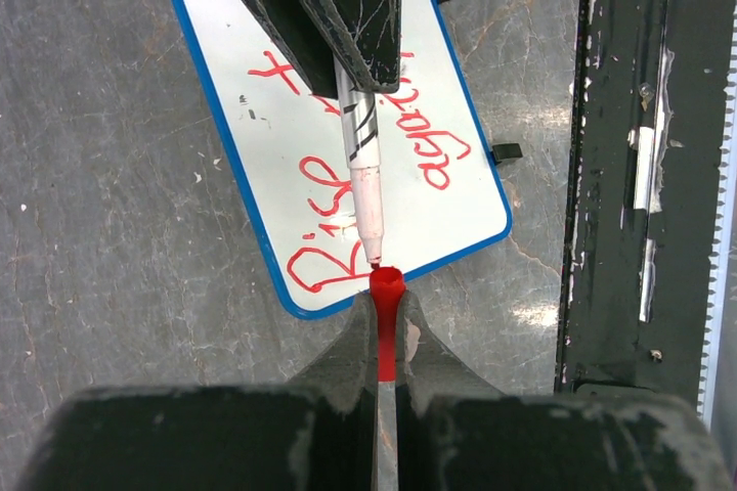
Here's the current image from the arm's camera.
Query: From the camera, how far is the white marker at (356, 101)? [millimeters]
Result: Estimated at 118 mm.
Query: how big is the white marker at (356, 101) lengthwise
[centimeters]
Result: About 5.1 cm, I think.
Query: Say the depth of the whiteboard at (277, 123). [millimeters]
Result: It's roughly 275 mm from the lens.
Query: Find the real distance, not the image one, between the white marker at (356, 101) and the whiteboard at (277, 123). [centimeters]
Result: Around 17.3 cm, point to point.
